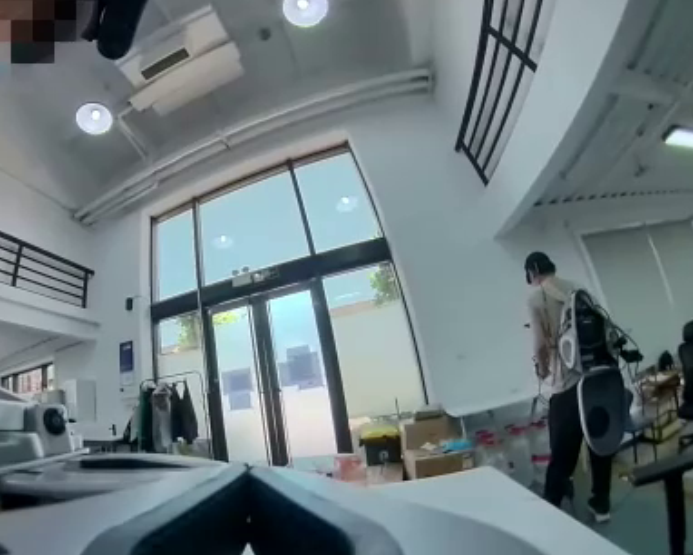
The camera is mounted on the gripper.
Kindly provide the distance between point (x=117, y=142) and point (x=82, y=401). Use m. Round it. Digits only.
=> 4.15
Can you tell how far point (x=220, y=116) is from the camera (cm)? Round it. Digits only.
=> 375
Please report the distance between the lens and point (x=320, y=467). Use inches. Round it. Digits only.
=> 99
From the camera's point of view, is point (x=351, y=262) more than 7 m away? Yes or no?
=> No.
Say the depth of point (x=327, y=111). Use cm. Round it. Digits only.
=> 361
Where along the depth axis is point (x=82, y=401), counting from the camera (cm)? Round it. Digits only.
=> 232
